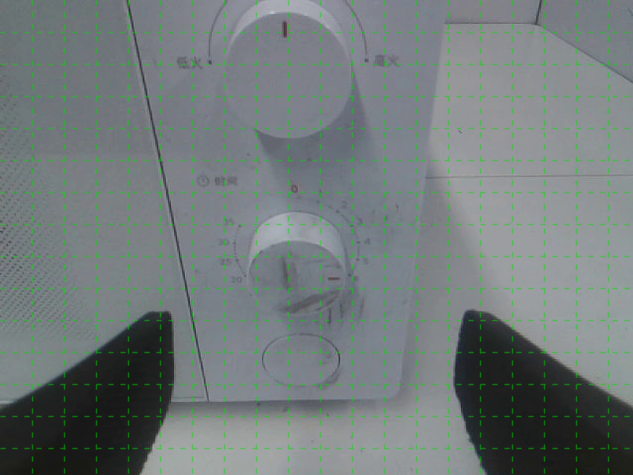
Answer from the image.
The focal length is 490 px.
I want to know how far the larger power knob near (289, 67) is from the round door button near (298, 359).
5.5 in
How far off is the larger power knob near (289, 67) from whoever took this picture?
5.4 in
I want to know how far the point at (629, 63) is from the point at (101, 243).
29.0 in
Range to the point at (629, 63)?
26.6 in
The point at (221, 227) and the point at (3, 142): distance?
3.1 in
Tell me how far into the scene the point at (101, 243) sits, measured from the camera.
7.6 in
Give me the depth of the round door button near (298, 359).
8.9 in
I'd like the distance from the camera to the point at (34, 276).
7.9 in
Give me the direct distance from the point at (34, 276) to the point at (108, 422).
5.6 in
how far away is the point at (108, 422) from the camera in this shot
3.3 in
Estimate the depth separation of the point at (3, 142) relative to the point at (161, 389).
2.4 in
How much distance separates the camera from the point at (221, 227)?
7.4 in
